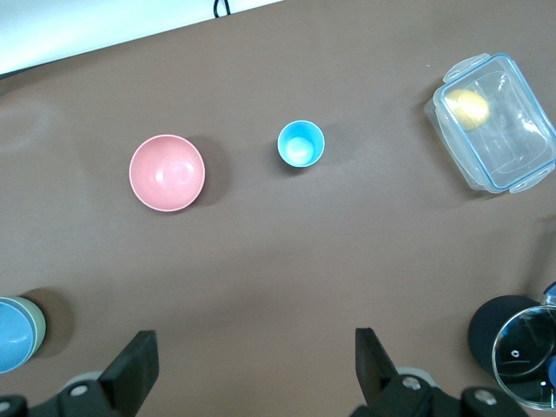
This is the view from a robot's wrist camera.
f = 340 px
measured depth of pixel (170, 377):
64.9 centimeters
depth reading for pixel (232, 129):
63.8 centimeters
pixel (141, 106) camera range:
64.3 centimeters
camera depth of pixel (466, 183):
62.4 centimeters
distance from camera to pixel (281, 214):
63.7 centimeters
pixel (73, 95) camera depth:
64.8 centimeters
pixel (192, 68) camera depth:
63.9 centimeters
